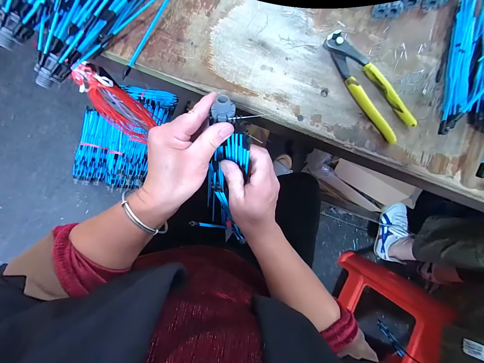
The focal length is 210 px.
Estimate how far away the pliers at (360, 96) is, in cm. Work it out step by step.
Edge pixels: (332, 32), (408, 126)
Physical span across the line of sight ≈ 16.5 cm
Apparent span = √((408 − 332)² + (126 − 32)²) = 121 px
Depth = focal length × physical span ÷ apparent span = 210 × 16.5 ÷ 121 = 28.6 cm
